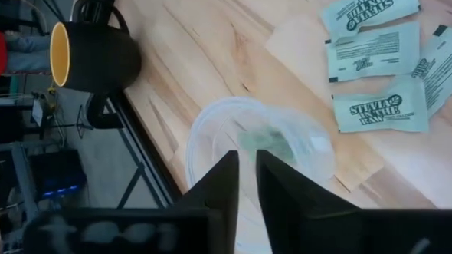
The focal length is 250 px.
Input: State whether the pale green packet at pixel x=390, y=110 appears left or right of the gripper.
Output: right
Input: State whether the mug at pixel x=96, y=54 appears left or right of the gripper.
Output: left
Input: wrist camera vertical offset from the gripper axis to the mug at pixel x=96, y=54
Output: 23 mm up
Input: i need the depth for the mug at pixel x=96, y=54
Output: about 332 mm
